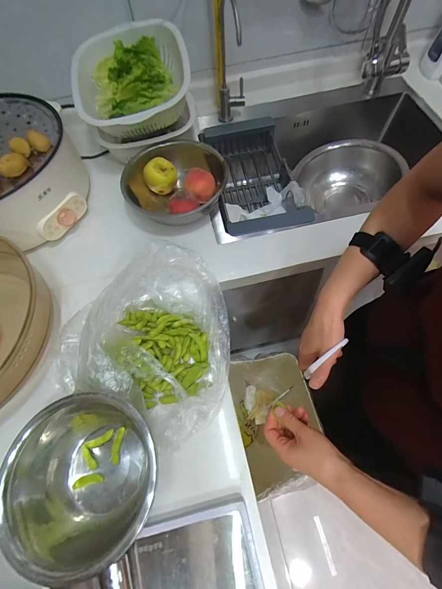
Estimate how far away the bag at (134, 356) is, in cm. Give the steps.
Endpoints: (170, 243), (82, 392)
Physical span ≈ 28.2 cm
Span in the image = √((170 − 82)² + (392 − 243)²) = 173 px
Focal length ≈ 280 px
Depth = focal length × physical span / span in the image = 280 × 28.2 / 173 = 45.6 cm
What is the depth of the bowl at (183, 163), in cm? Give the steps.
Endpoints: (119, 183), (226, 183)
Physical span ≈ 23.9 cm
Span in the image = 226 − 119 = 107 px
Depth = focal length × physical span / span in the image = 280 × 23.9 / 107 = 62.5 cm
